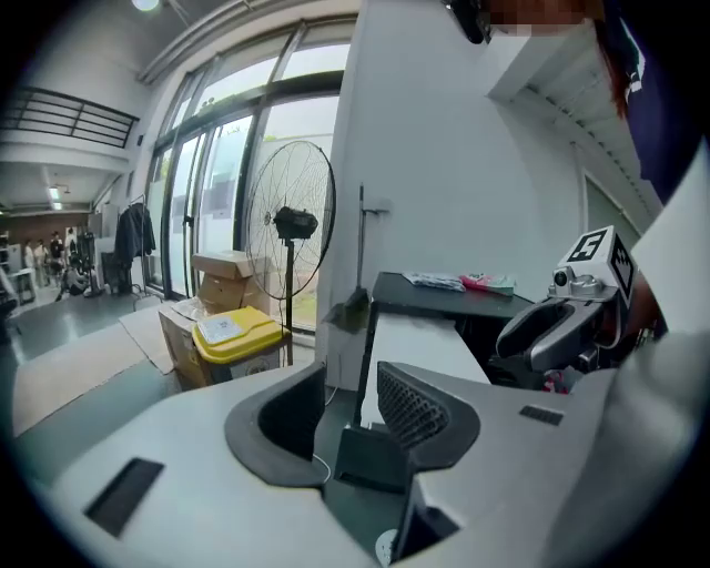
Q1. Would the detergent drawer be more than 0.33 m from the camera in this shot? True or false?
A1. Not in this picture

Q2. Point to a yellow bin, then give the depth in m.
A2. x=234, y=334, 0.61 m

